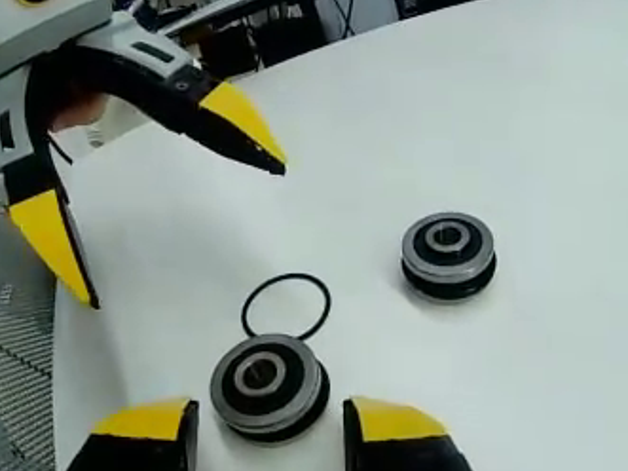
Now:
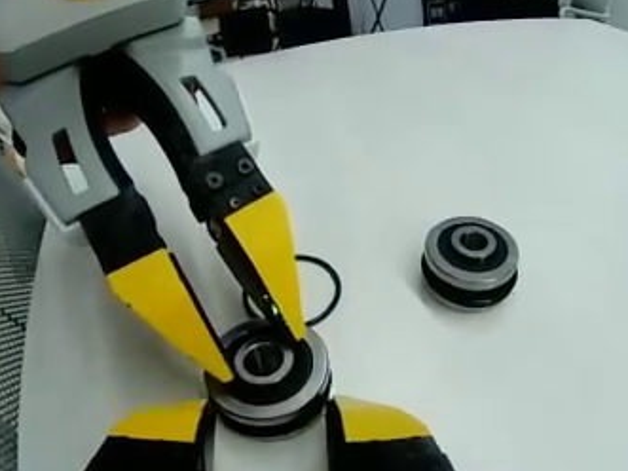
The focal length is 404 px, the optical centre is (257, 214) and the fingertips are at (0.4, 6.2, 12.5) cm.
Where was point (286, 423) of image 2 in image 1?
[284, 428]
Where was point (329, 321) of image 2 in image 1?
[321, 332]
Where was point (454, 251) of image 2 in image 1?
[429, 249]
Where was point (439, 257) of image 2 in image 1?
[415, 256]
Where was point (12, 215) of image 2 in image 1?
[22, 270]
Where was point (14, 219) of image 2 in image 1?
[25, 273]
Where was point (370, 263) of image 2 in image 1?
[352, 270]
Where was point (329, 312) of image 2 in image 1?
[321, 323]
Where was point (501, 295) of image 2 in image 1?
[482, 282]
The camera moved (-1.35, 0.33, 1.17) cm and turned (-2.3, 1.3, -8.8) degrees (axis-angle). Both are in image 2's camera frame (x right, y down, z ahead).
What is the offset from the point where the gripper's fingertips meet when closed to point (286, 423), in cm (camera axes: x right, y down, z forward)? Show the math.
Same point in image 1: (284, 428)
Lens distortion: too large to triangulate
Depth ≈ 11.2 cm
Right of the camera ≈ 0.9 cm
Down from the camera ≈ 6.4 cm
From the fingertips = (right, down, depth) - fingertips = (0.9, 6.4, 11.2) - (0.4, 6.2, 12.5) = (0.5, 0.2, -1.3) cm
Between the fingers? yes
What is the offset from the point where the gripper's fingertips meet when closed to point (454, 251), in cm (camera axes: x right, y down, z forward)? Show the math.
Same point in image 1: (429, 249)
Lens distortion: too large to triangulate
Depth ≈ 14.7 cm
Right of the camera ≈ 7.8 cm
Down from the camera ≈ 1.5 cm
From the fingertips = (right, down, depth) - fingertips = (7.8, 1.5, 14.7) - (0.4, 6.2, 12.5) = (7.4, -4.7, 2.2) cm
Between the fingers? no
